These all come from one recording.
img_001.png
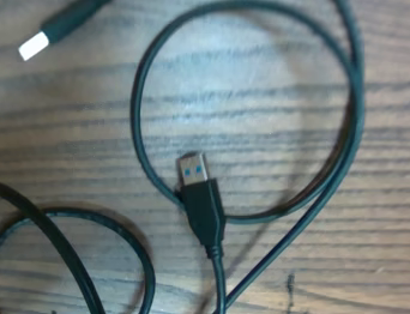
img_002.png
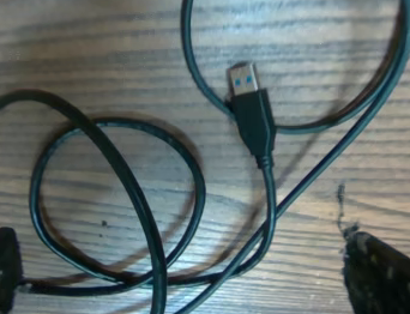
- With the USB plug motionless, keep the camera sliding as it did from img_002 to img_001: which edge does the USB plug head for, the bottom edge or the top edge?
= the bottom edge
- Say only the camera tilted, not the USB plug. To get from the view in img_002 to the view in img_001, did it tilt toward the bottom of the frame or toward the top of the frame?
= toward the top of the frame
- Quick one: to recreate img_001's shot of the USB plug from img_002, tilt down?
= no
